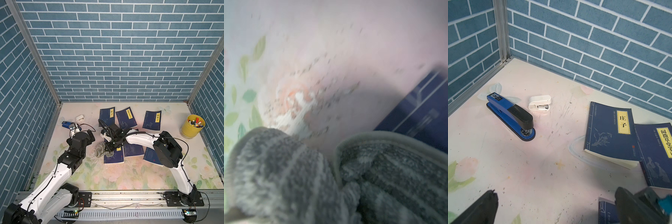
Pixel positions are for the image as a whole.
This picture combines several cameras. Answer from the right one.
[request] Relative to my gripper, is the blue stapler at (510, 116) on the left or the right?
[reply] left
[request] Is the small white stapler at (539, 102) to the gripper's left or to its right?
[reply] left
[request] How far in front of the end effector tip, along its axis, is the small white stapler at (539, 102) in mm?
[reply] approximately 267 mm
